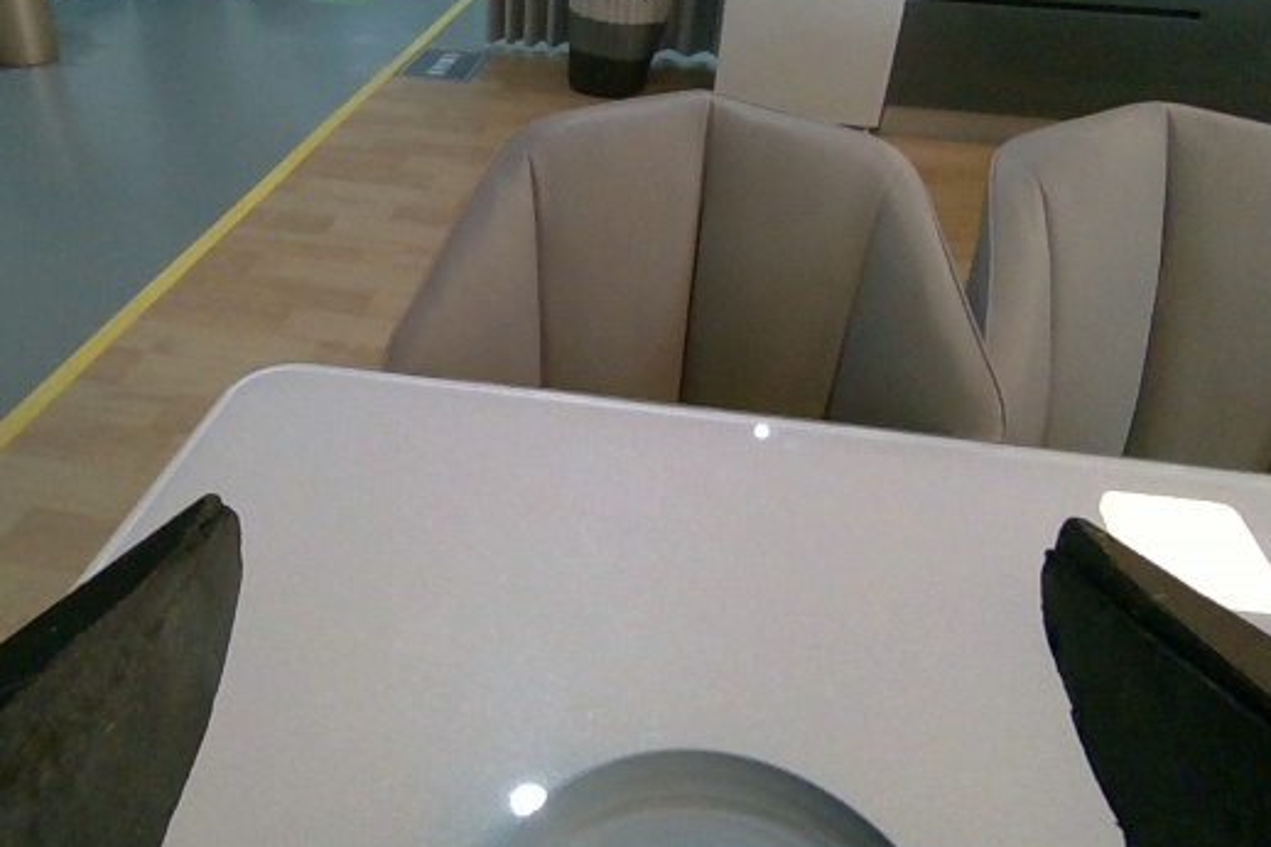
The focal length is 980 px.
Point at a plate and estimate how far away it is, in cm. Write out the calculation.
Pixel: (624, 833)
Edges: (516, 829), (877, 829)
Size in the image = 877 - 516 = 361 px
Actual size: about 15.4 cm
Depth = focal length * actual size / size in the image = 980 * 15.4 / 361 = 41.8 cm
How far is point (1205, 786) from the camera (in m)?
0.078
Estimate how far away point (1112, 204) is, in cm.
83.6
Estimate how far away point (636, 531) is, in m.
0.620
